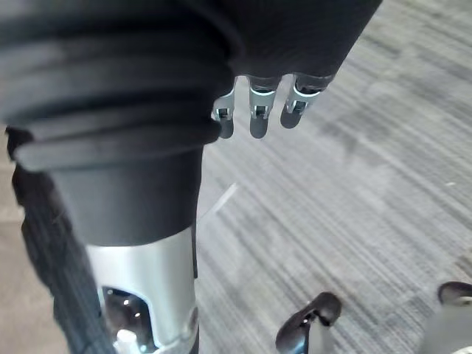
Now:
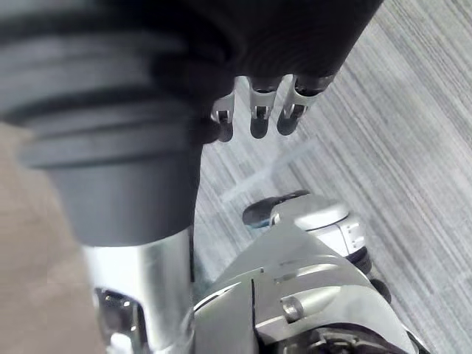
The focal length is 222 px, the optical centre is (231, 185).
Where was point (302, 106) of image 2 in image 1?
on the gripper
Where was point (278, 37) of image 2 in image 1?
on the gripper
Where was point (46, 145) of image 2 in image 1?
on the gripper
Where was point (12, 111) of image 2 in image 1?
on the gripper
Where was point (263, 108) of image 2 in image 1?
on the gripper
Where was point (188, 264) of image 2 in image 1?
on the gripper
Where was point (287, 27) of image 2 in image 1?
on the gripper
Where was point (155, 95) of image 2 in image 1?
on the gripper
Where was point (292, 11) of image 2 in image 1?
on the gripper
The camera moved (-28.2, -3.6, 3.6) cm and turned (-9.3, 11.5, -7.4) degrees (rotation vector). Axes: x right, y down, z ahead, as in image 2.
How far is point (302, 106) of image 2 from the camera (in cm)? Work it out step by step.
Same point in image 1: it moves with the camera, so can't triangulate
Depth ≈ 14.5 cm
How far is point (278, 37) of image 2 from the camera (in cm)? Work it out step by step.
Same point in image 1: it moves with the camera, so can't triangulate
Depth ≈ 6.6 cm
